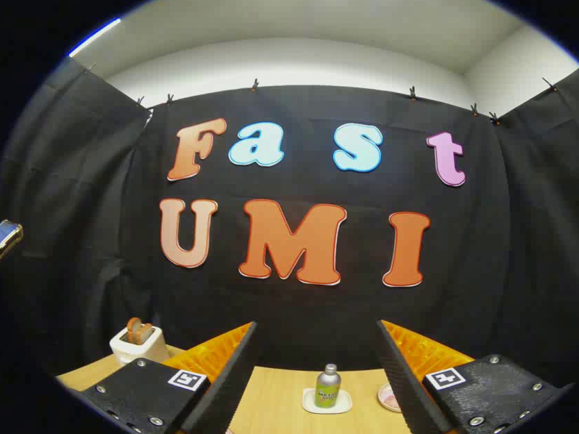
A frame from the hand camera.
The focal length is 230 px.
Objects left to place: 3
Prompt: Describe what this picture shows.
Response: A gripper with two orange-lined fingers reaches over a wooden table holding a bottle, a white container and a dish, in front of a black curtain with colourful letters spelling "Fast UMI".

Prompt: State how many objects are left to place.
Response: 3 objects

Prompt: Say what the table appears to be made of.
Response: The table appears to be made of light-coloured wood.

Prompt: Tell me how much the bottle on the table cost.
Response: Can't tell from the photo.

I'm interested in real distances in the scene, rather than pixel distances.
Prompt: distance the spot at (405, 215) and the spot at (456, 241)
Response: 24.7 centimetres

Prompt: I need to know: is the spot at (427, 129) over 160 centimetres from the camera? Return a boolean.
Response: false

Prompt: what depth is the black cloth wall near (301, 320) at
Response: 72.6 centimetres

